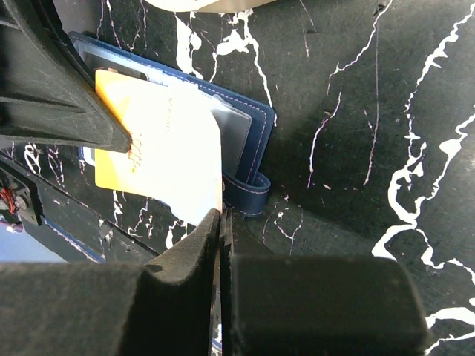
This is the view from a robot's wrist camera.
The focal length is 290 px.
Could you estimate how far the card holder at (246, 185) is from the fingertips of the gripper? Approximately 2.8 centimeters.
